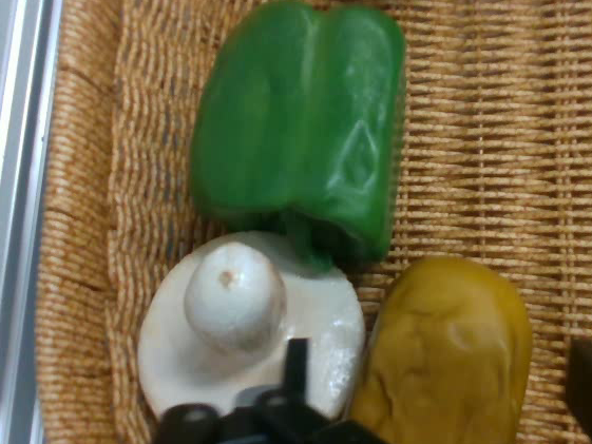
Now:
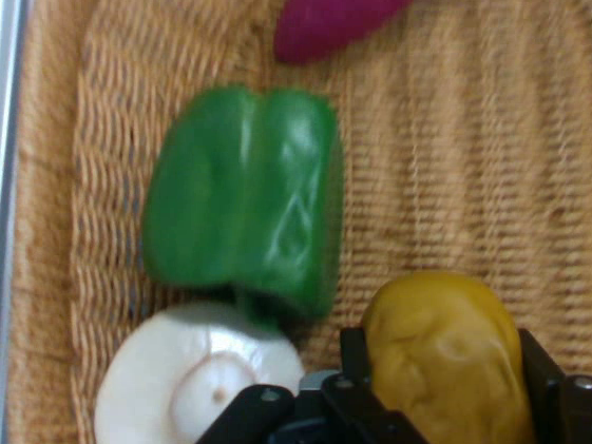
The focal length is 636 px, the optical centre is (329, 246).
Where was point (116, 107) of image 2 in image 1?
[160, 31]
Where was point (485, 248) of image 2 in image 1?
[557, 194]
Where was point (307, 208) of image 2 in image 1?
[374, 132]
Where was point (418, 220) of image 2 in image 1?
[482, 164]
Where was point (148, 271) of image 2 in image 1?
[195, 197]
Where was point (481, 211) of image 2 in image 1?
[553, 155]
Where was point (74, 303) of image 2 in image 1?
[111, 231]
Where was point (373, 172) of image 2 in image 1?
[433, 111]
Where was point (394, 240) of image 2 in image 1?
[455, 184]
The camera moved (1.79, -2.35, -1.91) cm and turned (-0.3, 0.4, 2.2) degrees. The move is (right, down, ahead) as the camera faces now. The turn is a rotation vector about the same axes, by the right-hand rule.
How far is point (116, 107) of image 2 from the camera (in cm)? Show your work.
Same point in image 1: (160, 31)
Lens distortion: small
With the camera's turn undone = (160, 31) rotated by (0.3, -0.4, -2.2) degrees = (147, 34)
Parallax in y = 34 − 107 = -73 px
Pixels from centre = 34 − 246 = -212 px
Depth = (focal length × move down − pixels from centre × move ahead) / parallax = (636 × (-2.35) − (-212) × (-1.91)) / (-73) = (-1494.6 − 404.92) / (-73) = -1899.52 / (-73) = 26.0 cm
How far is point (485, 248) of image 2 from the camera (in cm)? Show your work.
Same point in image 1: (557, 194)
Lens distortion: small
With the camera's turn undone = (557, 194) rotated by (0.3, -0.4, -2.2) degrees = (550, 182)
Parallax in y = 182 − 248 = -66 px
Pixels from centre = 182 − 246 = -64 px
Depth = (focal length × move down − pixels from centre × move ahead) / parallax = (636 × (-2.35) − (-64) × (-1.91)) / (-66) = (-1494.6 − 122.24) / (-66) = -1616.84 / (-66) = 24.5 cm
